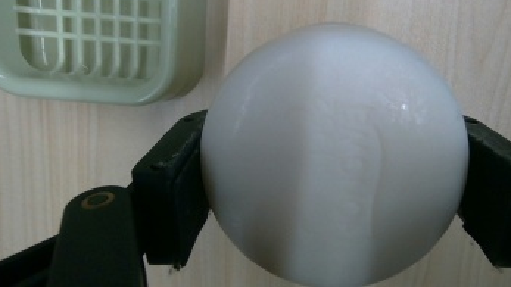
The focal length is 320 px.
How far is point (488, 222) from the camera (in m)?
0.074
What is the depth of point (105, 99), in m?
0.133
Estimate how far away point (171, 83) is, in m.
0.131
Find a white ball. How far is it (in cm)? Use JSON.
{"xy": [335, 146], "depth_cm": 6.9}
